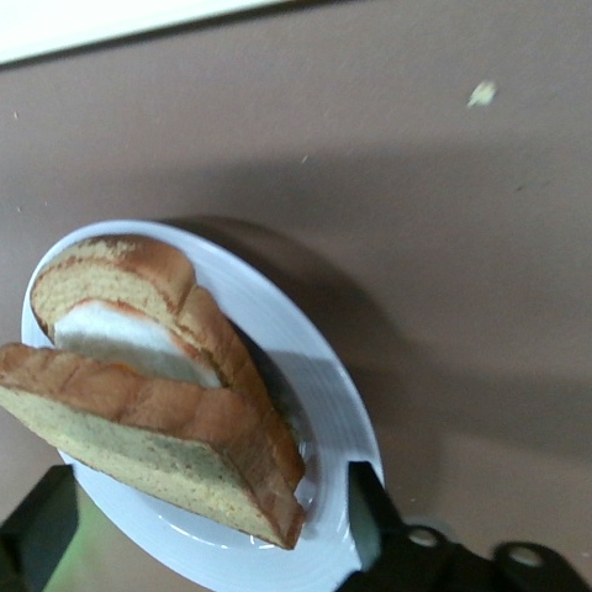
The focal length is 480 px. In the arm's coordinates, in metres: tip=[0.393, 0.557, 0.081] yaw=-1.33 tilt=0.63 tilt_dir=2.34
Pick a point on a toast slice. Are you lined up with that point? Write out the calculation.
Toast slice: at (185, 443)
Where the gripper would land if lowered straight down: (212, 471)
Error right in the image ≈ -0.004 m
Error up in the image ≈ 0.016 m
Image right, in the arm's axes = (cos(yaw), sin(yaw)) = (cos(-1.33), sin(-1.33)) = (0.238, -0.971)
Image up, in the arm's axes = (-sin(yaw), cos(yaw)) = (0.971, 0.238)
Move = error right × image right + error up × image up = -0.004 × (0.238, -0.971) + 0.016 × (0.971, 0.238) = (0.015, 0.008) m
New position = tip + move = (0.393, 0.557) + (0.015, 0.008) = (0.408, 0.565) m
Length of the move = √(0.015² + 0.008²) = 0.017 m
Lined up (within 0.02 m)? 0.017 < 0.02, so yes
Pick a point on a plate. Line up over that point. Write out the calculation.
Plate: at (223, 560)
Where the gripper would land if lowered straight down: (212, 471)
Error right in the image ≈ -0.028 m (measured in the arm's xy plane; from this camera angle, the point appears right of the landing spot)
Error up in the image ≈ -0.114 m
Image right, in the arm's axes = (cos(yaw), sin(yaw)) = (cos(-1.33), sin(-1.33)) = (0.238, -0.971)
Image up, in the arm's axes = (-sin(yaw), cos(yaw)) = (0.971, 0.238)
Move = error right × image right + error up × image up = -0.028 × (0.238, -0.971) + (-0.114) × (0.971, 0.238) = (-0.117, 0.000) m
New position = tip + move = (0.393, 0.557) + (-0.117, 0.000) = (0.276, 0.557) m
Length of the move = √((-0.117)² + 0.000²) = 0.117 m
Lined up before the move (within 0.02 m)? 0.117 ≥ 0.02, so no
